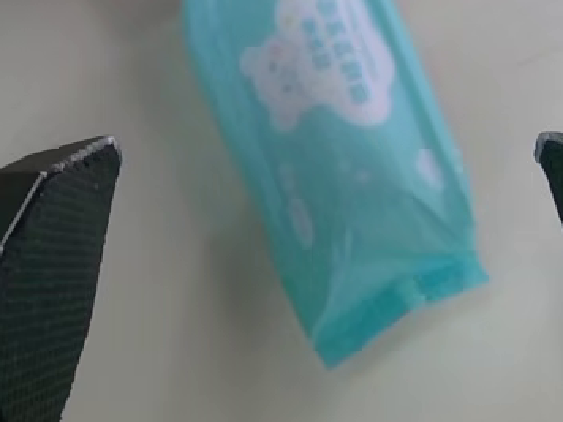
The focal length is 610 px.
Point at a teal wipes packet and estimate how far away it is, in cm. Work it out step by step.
Location: (318, 92)
Endpoints: (239, 162), (427, 85)
Size in pixels = √((427 - 239)² + (162 - 85)²) = 203 px
Actual size ≈ 4.8 cm
Distance = focal length × actual size / size in pixels = 610 × 4.8 / 203 = 14.4 cm
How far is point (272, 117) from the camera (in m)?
0.132
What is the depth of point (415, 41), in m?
0.163
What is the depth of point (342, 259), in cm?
12.0
